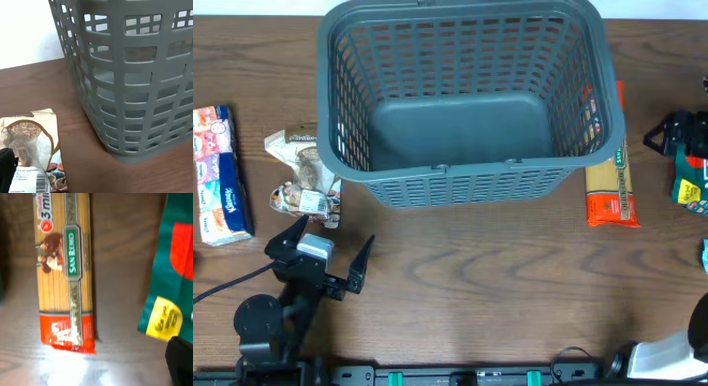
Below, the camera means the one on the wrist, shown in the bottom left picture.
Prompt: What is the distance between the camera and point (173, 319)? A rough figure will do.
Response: 23 cm

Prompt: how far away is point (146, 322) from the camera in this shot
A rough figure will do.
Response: 24 cm

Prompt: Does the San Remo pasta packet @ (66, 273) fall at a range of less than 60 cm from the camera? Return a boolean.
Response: true

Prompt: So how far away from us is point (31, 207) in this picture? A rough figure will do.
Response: 28 cm

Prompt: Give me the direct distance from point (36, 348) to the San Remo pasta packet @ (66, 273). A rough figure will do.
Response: 15 cm

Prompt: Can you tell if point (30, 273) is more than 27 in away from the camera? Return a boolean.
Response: false

